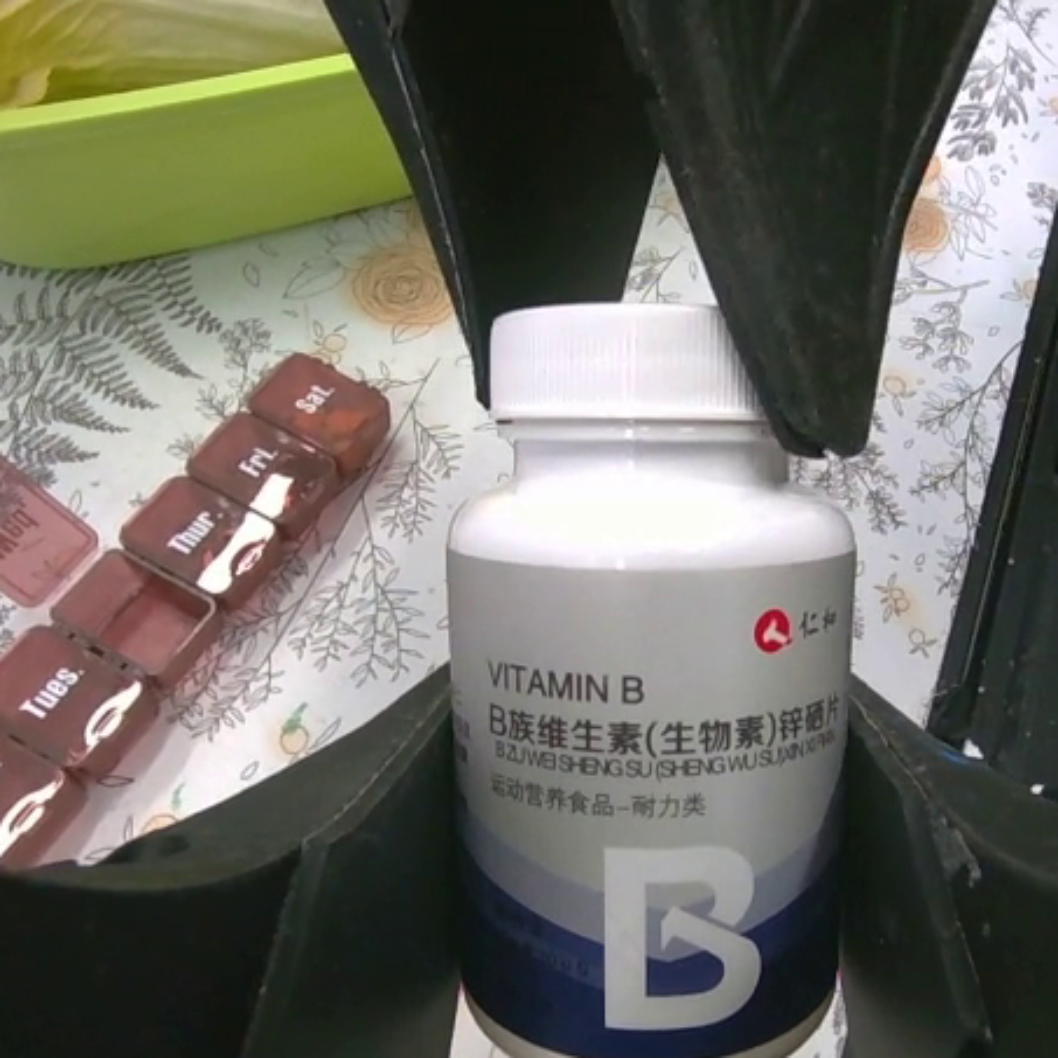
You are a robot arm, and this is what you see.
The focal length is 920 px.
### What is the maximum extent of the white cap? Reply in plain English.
That's around 3 centimetres.

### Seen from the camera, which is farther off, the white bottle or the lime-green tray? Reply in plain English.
The lime-green tray sits farther back.

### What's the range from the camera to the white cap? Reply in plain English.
10 centimetres from the camera.

